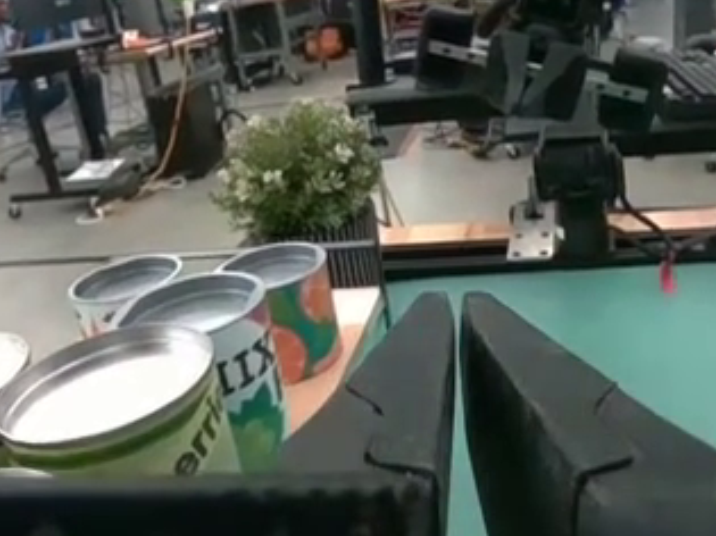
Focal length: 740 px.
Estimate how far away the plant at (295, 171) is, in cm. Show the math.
Actual size ≈ 15.9 cm
Opposite edges: (215, 197), (371, 147)
Size in the image = √((371 - 215)² + (197 - 147)²) = 164 px
Depth = focal length · actual size / size in the image = 740 · 15.9 / 164 = 71.7 cm
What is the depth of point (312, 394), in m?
0.38
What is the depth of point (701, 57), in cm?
144.8
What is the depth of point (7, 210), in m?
4.56
